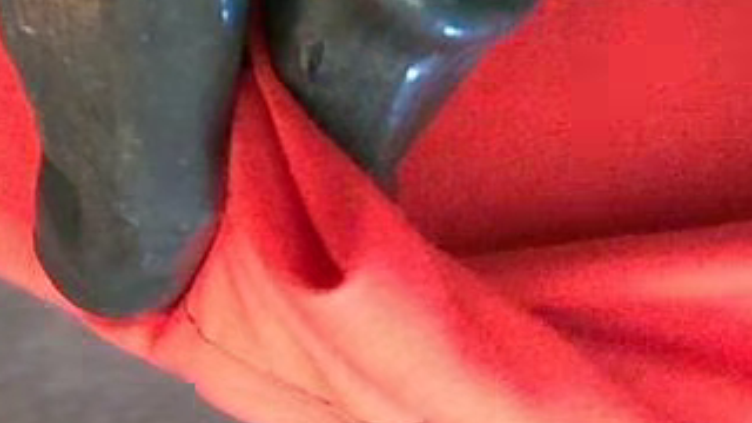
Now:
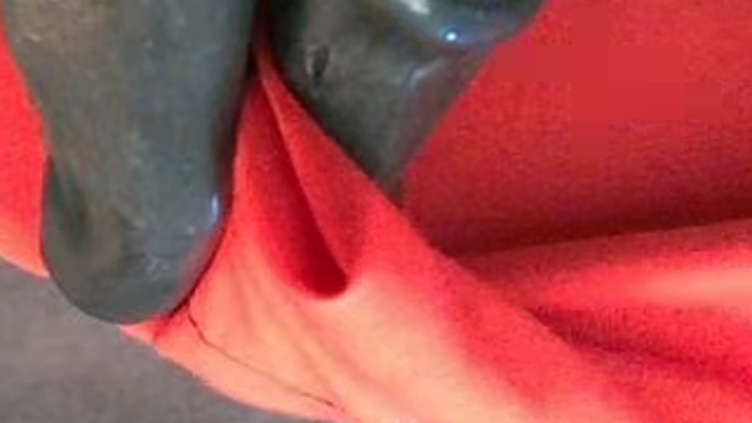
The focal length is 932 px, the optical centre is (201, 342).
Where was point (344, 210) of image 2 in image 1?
moved
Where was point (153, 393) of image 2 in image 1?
out of view
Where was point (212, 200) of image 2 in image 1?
moved
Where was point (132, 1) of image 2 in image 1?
moved
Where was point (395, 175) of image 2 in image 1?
on the gripper
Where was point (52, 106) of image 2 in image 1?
on the gripper
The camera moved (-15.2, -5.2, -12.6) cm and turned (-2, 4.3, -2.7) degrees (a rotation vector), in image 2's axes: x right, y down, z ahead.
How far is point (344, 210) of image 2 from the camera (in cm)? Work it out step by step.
Same point in image 1: it moved, so can't triangulate
Depth by eye: about 6.3 cm
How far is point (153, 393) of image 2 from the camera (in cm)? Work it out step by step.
Same point in image 1: out of view, so can't triangulate
Depth by eye: about 58.7 cm
